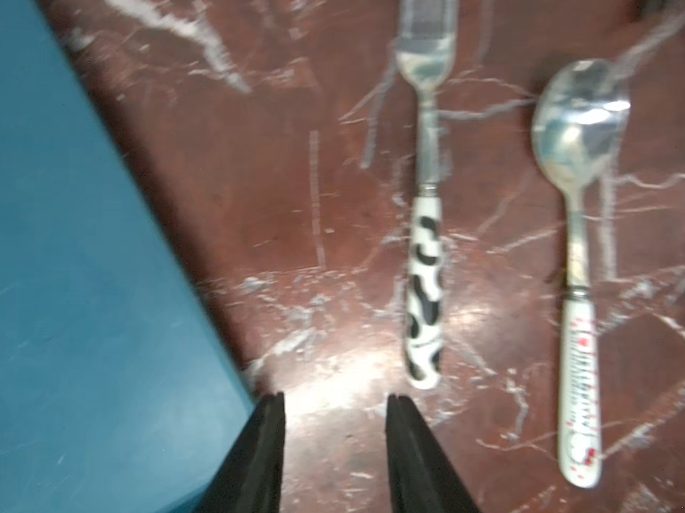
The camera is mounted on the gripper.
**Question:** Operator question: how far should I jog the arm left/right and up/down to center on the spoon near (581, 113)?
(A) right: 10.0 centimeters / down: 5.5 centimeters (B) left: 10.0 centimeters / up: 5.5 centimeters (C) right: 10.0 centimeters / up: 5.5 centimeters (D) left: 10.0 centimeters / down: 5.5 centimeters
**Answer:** (C) right: 10.0 centimeters / up: 5.5 centimeters

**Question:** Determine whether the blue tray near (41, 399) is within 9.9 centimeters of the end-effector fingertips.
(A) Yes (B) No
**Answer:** (B) No

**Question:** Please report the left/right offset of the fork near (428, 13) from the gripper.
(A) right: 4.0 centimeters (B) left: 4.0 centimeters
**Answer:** (A) right: 4.0 centimeters

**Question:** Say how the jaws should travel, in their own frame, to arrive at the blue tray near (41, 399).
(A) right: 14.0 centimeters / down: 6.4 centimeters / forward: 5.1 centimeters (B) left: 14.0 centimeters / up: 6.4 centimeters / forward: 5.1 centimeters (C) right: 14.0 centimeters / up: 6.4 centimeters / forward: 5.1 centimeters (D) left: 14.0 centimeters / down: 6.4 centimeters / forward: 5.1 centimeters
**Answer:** (D) left: 14.0 centimeters / down: 6.4 centimeters / forward: 5.1 centimeters

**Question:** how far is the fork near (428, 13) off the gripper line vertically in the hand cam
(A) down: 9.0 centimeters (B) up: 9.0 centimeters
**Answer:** (B) up: 9.0 centimeters

